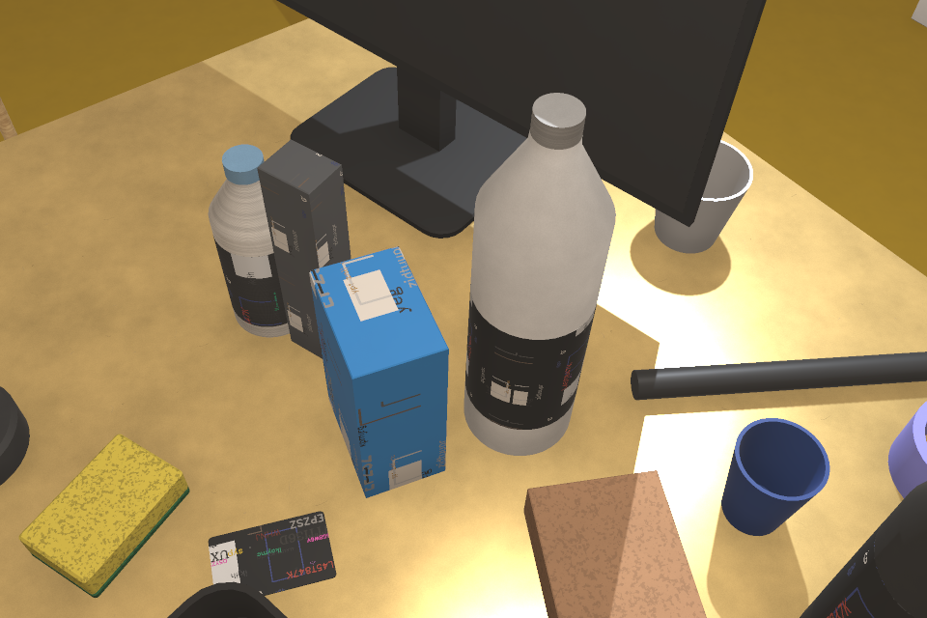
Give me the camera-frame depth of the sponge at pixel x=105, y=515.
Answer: 65.4 centimetres
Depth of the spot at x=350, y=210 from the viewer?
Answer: 88.9 centimetres
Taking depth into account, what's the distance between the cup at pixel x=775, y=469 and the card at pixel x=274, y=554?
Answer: 38.0 centimetres
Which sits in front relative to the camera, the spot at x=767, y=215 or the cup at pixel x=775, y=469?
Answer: The cup at pixel x=775, y=469
